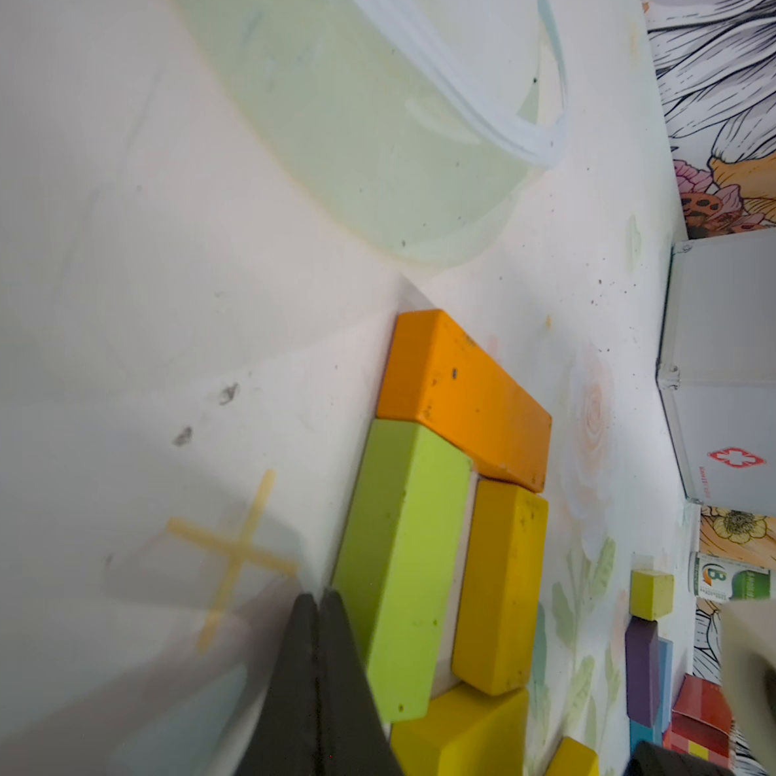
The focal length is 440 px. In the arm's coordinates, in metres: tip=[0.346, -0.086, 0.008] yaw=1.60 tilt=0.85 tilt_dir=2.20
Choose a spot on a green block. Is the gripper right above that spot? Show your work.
Green block: at (400, 570)
Going straight down, the gripper lands at: (309, 611)
Gap right in the picture: about 0.016 m
Gap up in the picture: about 0.008 m
Picture right, in the arm's axes = (cos(yaw), sin(yaw)) = (cos(1.60), sin(1.60)) = (-0.029, 1.000)
Picture up, in the arm's axes = (-sin(yaw), cos(yaw)) = (-1.000, -0.029)
Move = gap right * picture right + gap up * picture up = 0.016 * (-0.029, 1.000) + 0.008 * (-1.000, -0.029) = (-0.008, 0.016) m
Target = tip + move = (0.346, -0.086) + (-0.008, 0.016) = (0.338, -0.070) m
Length of the move = sqrt((-0.008)^2 + 0.016^2) = 0.018 m
Lined up (within 0.02 m)? 0.018 < 0.02, so yes
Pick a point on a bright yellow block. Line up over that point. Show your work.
Bright yellow block: at (462, 731)
Going straight down, the gripper lands at: (309, 611)
Gap right in the picture: about 0.042 m
Gap up in the picture: about -0.041 m
Picture right, in the arm's axes = (cos(yaw), sin(yaw)) = (cos(1.60), sin(1.60)) = (-0.029, 1.000)
Picture up, in the arm's axes = (-sin(yaw), cos(yaw)) = (-1.000, -0.029)
Move = gap right * picture right + gap up * picture up = 0.042 * (-0.029, 1.000) + (-0.041) * (-1.000, -0.029) = (0.040, 0.043) m
Target = tip + move = (0.346, -0.086) + (0.040, 0.043) = (0.386, -0.043) m
Length of the move = sqrt(0.040^2 + 0.043^2) = 0.059 m
Already lined up (within 0.02 m)? 0.059 >= 0.02, so no
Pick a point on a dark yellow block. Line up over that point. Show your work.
Dark yellow block: at (500, 589)
Going straight down, the gripper lands at: (309, 611)
Gap right in the picture: about 0.071 m
Gap up in the picture: about -0.016 m, ignoring height (the point only appears above the landing spot because of the viewpoint)
Picture right, in the arm's axes = (cos(yaw), sin(yaw)) = (cos(1.60), sin(1.60)) = (-0.029, 1.000)
Picture up, in the arm's axes = (-sin(yaw), cos(yaw)) = (-1.000, -0.029)
Move = gap right * picture right + gap up * picture up = 0.071 * (-0.029, 1.000) + (-0.016) * (-1.000, -0.029) = (0.014, 0.071) m
Target = tip + move = (0.346, -0.086) + (0.014, 0.071) = (0.360, -0.015) m
Length of the move = sqrt(0.014^2 + 0.071^2) = 0.072 m
Already lined up (within 0.02 m)? 0.072 >= 0.02, so no
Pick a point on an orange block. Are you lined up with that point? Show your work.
Orange block: at (462, 398)
Going straight down, the gripper lands at: (309, 611)
Gap right in the picture: about 0.044 m
Gap up in the picture: about 0.043 m
Picture right, in the arm's axes = (cos(yaw), sin(yaw)) = (cos(1.60), sin(1.60)) = (-0.029, 1.000)
Picture up, in the arm's axes = (-sin(yaw), cos(yaw)) = (-1.000, -0.029)
Move = gap right * picture right + gap up * picture up = 0.044 * (-0.029, 1.000) + 0.043 * (-1.000, -0.029) = (-0.044, 0.043) m
Target = tip + move = (0.346, -0.086) + (-0.044, 0.043) = (0.302, -0.043) m
Length of the move = sqrt((-0.044)^2 + 0.043^2) = 0.062 m
Lined up (within 0.02 m)? 0.062 >= 0.02, so no
